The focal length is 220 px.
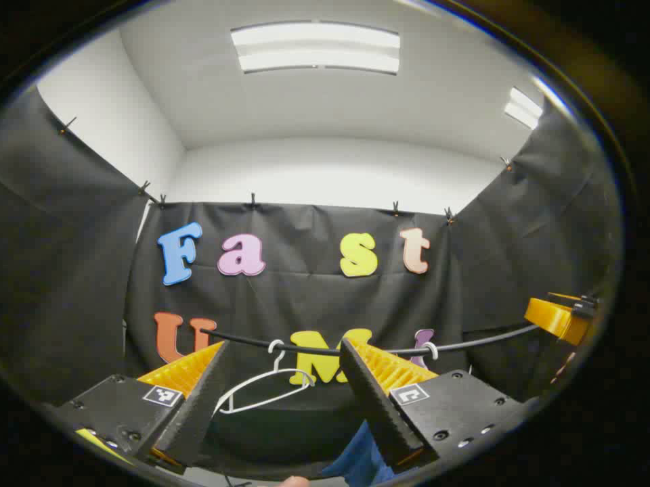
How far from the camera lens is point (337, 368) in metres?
0.703

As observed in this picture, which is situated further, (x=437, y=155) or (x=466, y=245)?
(x=437, y=155)

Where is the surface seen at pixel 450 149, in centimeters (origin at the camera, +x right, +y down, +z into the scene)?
(156.4, -126.4, 204.4)

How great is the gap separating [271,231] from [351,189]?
0.971m

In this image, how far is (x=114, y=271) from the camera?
22.06 inches

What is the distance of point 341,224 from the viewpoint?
100.5 centimetres

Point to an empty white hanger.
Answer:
(263,391)

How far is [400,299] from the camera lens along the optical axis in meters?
0.887

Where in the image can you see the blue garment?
(360, 461)

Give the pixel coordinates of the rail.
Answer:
(466, 345)

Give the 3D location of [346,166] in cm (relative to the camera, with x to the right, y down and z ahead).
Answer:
(20.7, -76.3, 179.3)

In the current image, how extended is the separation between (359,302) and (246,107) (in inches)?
79.93

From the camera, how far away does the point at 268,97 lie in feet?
4.863

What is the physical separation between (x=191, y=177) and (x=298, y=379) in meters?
1.934

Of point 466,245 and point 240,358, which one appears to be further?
point 466,245

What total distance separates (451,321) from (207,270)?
1.140 metres

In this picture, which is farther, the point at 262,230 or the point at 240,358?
the point at 262,230

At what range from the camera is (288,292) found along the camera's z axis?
0.827 meters

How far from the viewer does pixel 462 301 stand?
0.858m

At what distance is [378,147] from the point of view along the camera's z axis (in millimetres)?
1987
